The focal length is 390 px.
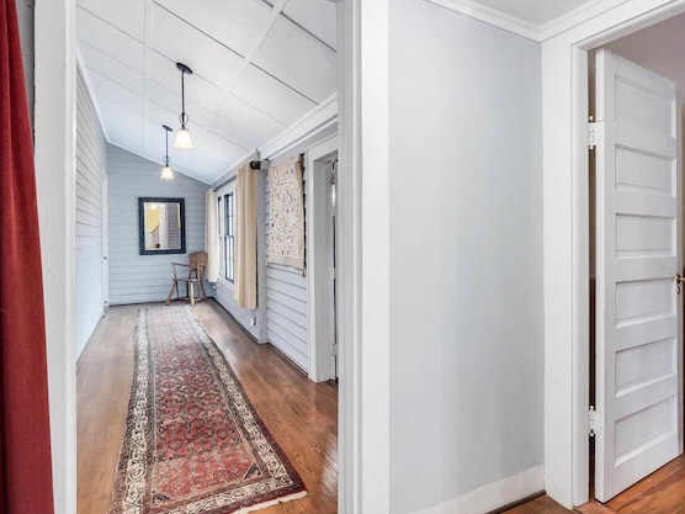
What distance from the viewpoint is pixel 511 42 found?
5.76ft

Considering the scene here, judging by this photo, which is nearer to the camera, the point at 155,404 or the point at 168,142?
the point at 155,404

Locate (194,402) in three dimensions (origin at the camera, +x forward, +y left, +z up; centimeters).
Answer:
(283, 109, -106)

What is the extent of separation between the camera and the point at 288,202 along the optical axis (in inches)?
142

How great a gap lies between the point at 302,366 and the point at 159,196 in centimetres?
498

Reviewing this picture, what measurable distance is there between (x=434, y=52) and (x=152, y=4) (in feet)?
5.74

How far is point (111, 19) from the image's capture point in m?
2.51

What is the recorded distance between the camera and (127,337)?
4.61 m

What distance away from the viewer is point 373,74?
4.61 ft

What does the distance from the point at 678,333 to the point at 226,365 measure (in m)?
3.28

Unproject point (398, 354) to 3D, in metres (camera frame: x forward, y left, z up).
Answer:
(1.51, -0.21, -0.37)

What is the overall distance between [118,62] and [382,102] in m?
2.90

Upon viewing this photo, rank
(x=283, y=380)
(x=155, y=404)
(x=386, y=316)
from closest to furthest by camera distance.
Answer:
(x=386, y=316) → (x=155, y=404) → (x=283, y=380)

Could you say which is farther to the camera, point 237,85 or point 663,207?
point 237,85

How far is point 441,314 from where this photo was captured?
1605 millimetres

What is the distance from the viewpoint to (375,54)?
55.3 inches

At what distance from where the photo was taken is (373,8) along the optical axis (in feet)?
4.57

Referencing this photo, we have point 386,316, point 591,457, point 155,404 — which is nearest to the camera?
point 386,316

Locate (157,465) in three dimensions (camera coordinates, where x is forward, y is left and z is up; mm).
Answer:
(2053, 987, -1104)

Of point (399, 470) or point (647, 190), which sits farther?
point (647, 190)

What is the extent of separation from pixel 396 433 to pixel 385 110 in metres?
1.22

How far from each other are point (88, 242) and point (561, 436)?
472cm

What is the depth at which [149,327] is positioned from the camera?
5.07 meters
